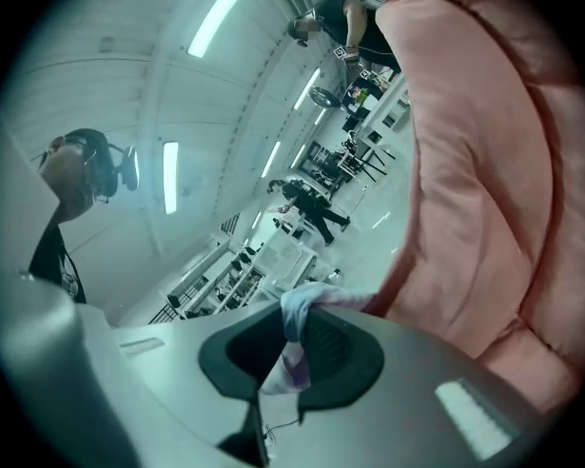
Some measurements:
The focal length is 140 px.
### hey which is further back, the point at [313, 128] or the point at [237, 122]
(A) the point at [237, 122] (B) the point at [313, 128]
B

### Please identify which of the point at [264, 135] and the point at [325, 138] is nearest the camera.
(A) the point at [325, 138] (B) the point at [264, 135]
B

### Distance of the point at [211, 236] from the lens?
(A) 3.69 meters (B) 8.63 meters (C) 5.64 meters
A

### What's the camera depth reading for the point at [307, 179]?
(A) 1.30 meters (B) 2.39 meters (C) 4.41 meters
C

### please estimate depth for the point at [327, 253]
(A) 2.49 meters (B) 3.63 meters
A

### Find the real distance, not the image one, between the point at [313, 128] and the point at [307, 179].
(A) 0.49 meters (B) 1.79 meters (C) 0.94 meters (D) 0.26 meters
B

